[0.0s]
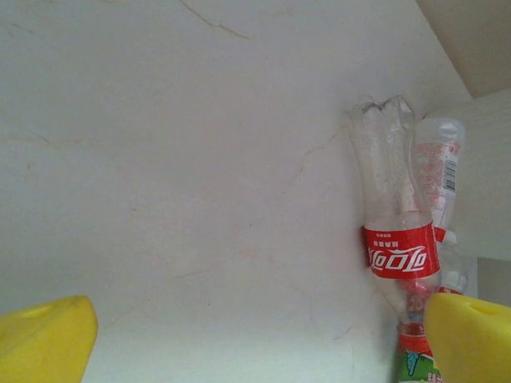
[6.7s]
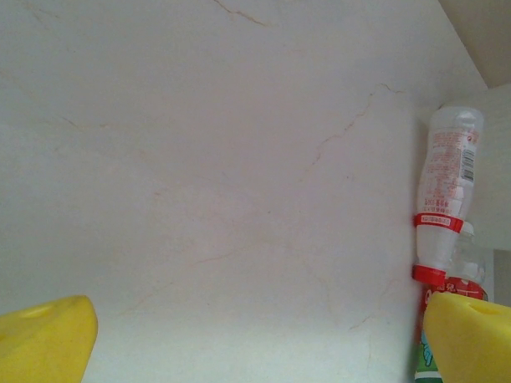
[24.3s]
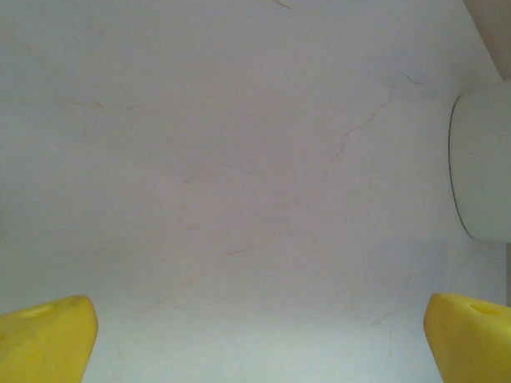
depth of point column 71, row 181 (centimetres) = 12.8
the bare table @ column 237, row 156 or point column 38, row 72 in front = point column 38, row 72
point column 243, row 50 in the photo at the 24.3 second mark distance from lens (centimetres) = 19.3
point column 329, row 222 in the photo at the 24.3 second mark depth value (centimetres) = 24.1
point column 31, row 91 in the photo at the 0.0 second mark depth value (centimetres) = 14.1
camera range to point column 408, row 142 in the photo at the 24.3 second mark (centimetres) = 33.9
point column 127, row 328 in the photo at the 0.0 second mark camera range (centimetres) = 16.2
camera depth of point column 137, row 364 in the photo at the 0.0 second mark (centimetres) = 16.4
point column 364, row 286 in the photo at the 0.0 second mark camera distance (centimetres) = 32.4
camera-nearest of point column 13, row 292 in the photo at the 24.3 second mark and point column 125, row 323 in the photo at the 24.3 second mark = point column 13, row 292 in the photo at the 24.3 second mark
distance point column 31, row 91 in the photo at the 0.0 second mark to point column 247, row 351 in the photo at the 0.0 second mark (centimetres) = 18.9
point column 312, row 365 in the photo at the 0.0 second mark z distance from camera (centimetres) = 25.9
